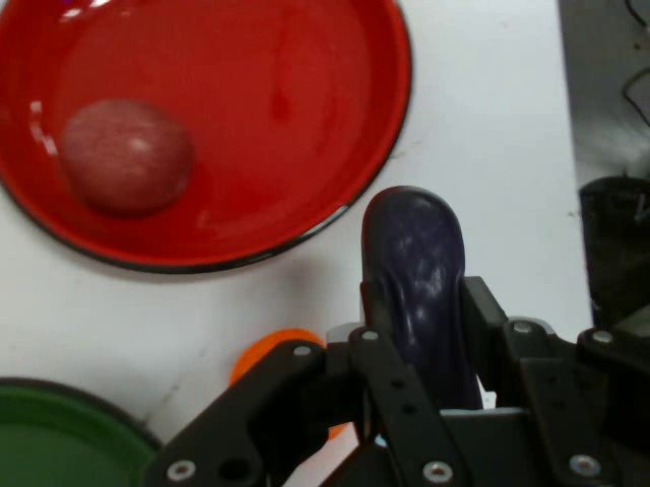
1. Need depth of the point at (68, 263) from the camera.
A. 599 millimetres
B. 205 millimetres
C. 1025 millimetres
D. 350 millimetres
D
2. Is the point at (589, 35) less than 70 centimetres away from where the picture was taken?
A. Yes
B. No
B
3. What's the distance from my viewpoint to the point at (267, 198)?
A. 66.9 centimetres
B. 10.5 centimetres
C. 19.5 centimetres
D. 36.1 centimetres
D
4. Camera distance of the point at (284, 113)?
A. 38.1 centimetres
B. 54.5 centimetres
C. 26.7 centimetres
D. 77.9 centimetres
A
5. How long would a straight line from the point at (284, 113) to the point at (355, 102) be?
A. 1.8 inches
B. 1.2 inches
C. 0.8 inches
A
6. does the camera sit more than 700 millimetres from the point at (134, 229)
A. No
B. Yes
A
